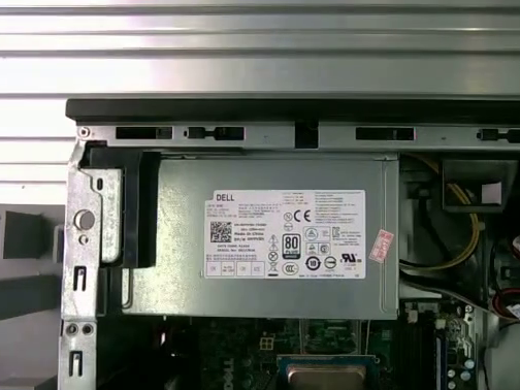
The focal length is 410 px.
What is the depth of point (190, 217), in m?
0.198
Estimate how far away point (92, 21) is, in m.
0.367
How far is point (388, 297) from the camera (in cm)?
19.5
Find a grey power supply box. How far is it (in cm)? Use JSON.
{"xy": [282, 235], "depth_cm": 19.6}
